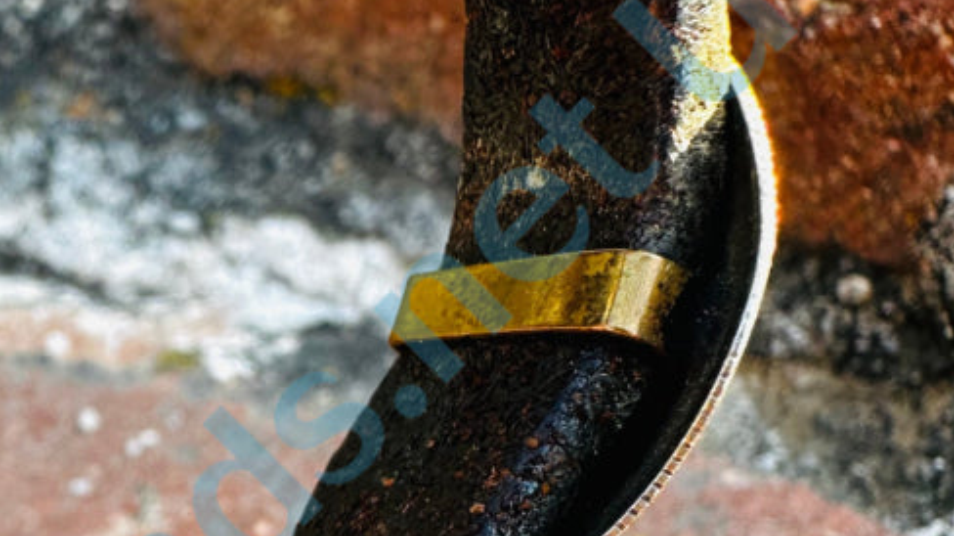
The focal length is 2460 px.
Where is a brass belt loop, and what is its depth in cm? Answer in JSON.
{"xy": [544, 298], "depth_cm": 16.4}
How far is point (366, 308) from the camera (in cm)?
26.6
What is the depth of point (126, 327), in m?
0.267
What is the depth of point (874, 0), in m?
0.227
